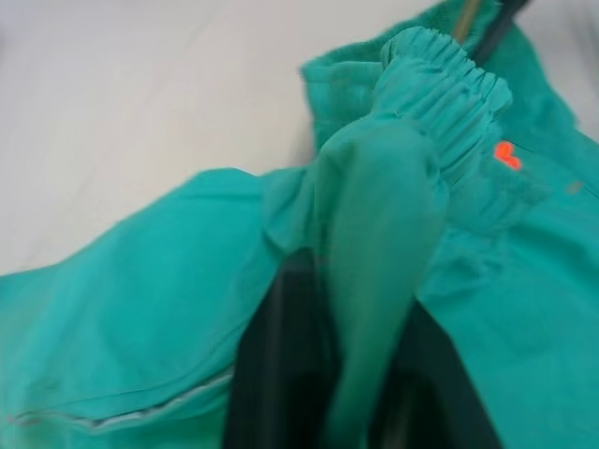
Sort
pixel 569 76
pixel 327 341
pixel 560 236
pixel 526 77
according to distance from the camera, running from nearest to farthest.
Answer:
pixel 327 341
pixel 560 236
pixel 526 77
pixel 569 76

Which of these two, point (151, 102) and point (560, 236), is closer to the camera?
point (560, 236)

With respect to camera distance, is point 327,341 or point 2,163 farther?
point 2,163

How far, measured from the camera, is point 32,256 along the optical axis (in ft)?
0.775

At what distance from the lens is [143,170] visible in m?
0.272

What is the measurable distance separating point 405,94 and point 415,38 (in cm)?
2.9

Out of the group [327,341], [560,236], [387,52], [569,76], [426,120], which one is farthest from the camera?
[569,76]

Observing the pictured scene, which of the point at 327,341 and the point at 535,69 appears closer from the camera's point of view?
the point at 327,341

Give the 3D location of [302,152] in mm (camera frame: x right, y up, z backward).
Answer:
(2, 53, -266)

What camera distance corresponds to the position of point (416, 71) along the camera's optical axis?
0.335 ft

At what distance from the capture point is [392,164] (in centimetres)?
6.3

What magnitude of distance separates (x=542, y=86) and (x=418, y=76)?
182 millimetres

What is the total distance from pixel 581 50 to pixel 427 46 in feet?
0.922

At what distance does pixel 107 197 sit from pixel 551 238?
0.271 m

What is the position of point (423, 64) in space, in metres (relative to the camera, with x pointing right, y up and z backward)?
(0.035, 0.047, -0.106)

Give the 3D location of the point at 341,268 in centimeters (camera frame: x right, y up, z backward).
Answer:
(0.8, -0.8, -7.0)

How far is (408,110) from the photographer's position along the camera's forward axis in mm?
94

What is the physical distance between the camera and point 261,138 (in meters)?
0.279

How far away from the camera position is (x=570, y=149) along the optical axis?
0.691ft

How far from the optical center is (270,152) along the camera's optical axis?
0.885 ft

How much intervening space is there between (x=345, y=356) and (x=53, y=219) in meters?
0.262

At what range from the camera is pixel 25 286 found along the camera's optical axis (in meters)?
0.193

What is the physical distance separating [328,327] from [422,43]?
9.2 cm
